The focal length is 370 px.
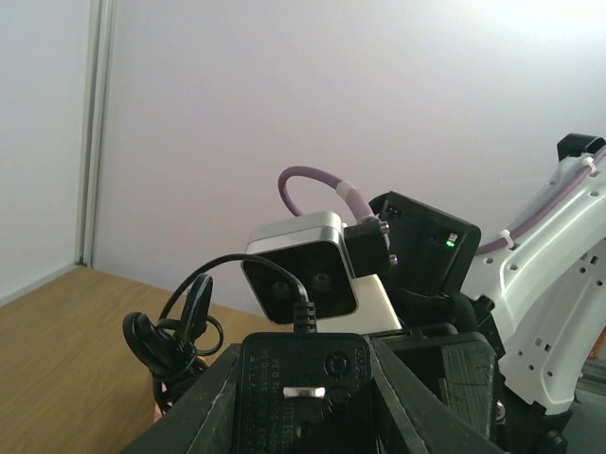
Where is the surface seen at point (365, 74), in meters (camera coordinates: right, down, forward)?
(0.108, -0.267, 0.629)

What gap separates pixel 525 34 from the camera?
1.904 ft

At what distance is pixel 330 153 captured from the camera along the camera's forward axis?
67.2cm

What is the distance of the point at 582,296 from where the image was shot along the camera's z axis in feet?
1.235

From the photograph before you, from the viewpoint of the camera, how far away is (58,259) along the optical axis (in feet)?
2.395

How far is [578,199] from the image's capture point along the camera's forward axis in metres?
0.301

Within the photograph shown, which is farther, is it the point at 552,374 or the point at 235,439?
the point at 552,374

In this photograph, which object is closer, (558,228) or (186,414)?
(186,414)

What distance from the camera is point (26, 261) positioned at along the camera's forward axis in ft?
2.133

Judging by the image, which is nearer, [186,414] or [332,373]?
[186,414]

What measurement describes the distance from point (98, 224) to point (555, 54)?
89.3cm

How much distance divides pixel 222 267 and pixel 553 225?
595 mm

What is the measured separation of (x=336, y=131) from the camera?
66.0 centimetres

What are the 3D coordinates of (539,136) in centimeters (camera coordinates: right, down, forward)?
(40.1, -16.0, 62.1)

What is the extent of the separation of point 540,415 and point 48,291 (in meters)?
0.738

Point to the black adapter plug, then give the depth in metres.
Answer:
(301, 374), 0.082 metres

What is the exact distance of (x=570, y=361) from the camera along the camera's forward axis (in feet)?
1.272

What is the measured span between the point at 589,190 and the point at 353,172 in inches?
16.04
